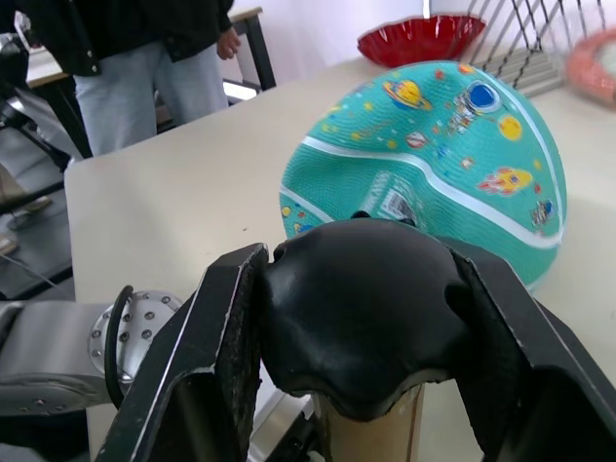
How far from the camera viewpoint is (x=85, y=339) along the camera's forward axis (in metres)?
0.218

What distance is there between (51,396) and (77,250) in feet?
0.935

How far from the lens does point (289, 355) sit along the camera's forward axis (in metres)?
0.065

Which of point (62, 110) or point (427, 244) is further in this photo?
point (62, 110)

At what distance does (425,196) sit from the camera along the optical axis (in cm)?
19.5

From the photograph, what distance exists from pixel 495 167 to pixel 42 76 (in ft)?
4.582

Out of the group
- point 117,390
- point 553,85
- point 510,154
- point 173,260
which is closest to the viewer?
point 510,154

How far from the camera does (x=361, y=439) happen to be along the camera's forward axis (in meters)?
0.086

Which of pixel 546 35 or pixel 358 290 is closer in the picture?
pixel 358 290

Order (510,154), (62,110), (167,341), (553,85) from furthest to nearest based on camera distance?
(62,110), (553,85), (510,154), (167,341)

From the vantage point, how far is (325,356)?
6.2 centimetres

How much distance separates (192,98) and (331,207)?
905 mm

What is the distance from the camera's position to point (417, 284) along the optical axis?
6.7 cm

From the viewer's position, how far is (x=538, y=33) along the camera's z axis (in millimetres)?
587

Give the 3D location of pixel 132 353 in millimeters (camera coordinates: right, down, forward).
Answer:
(-100, 70, 217)

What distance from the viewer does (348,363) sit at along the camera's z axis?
0.060 metres

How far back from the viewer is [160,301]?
9.51 inches

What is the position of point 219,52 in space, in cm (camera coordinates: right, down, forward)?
(-25.1, -51.0, 107.3)

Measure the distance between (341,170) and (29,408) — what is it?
22.5 cm

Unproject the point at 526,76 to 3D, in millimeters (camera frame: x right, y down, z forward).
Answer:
(306, -216, 522)

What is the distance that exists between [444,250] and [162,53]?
3.452ft

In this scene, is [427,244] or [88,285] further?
[88,285]

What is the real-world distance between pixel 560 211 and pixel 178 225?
1.233 feet
